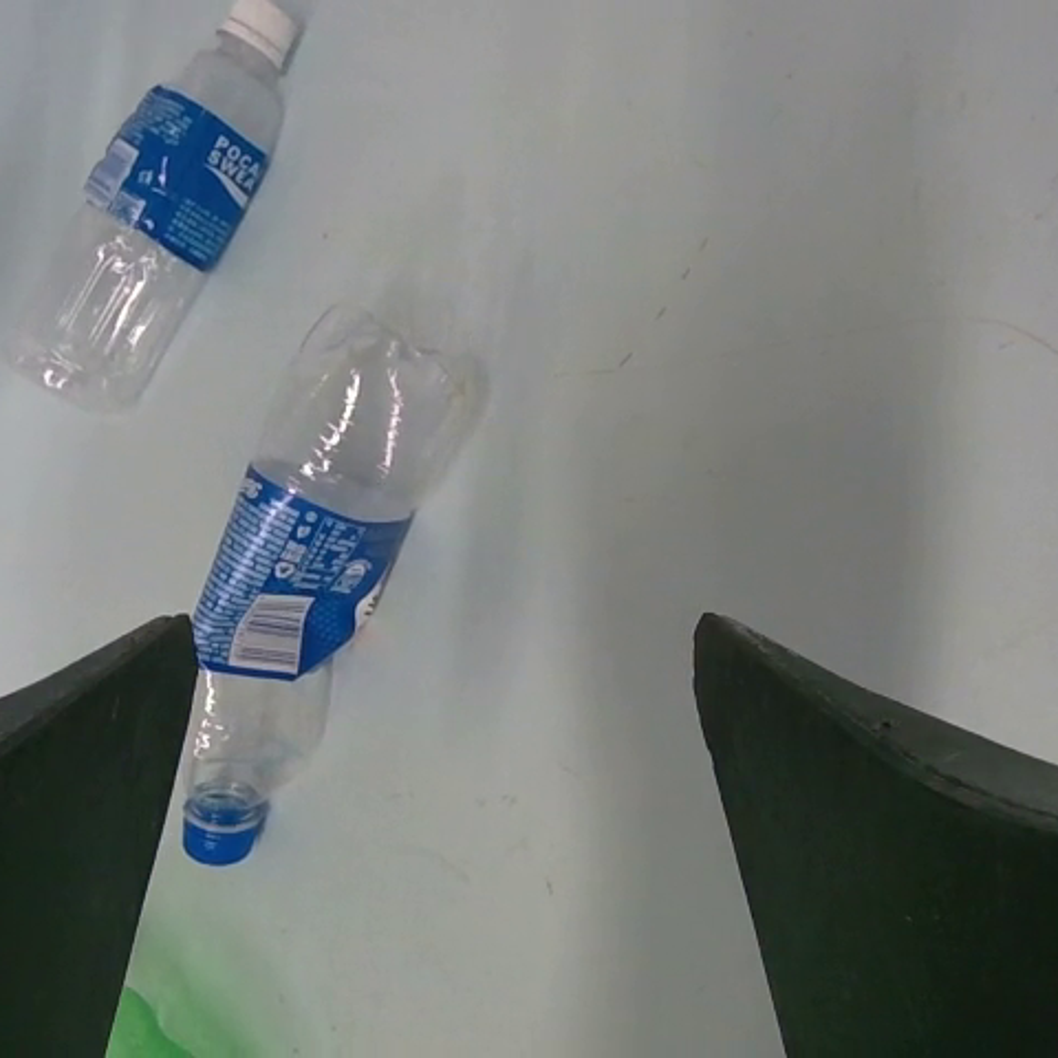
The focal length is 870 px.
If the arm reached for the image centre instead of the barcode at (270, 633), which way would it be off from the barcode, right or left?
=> right
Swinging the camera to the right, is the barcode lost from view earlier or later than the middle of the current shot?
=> earlier
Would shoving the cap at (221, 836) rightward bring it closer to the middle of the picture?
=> yes
